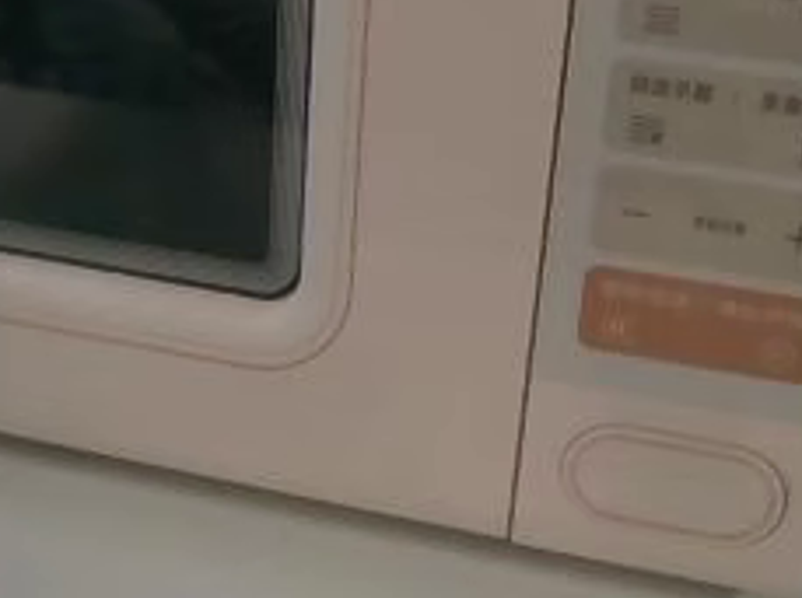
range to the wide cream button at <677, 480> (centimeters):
35.4
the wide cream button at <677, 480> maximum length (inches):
2.3
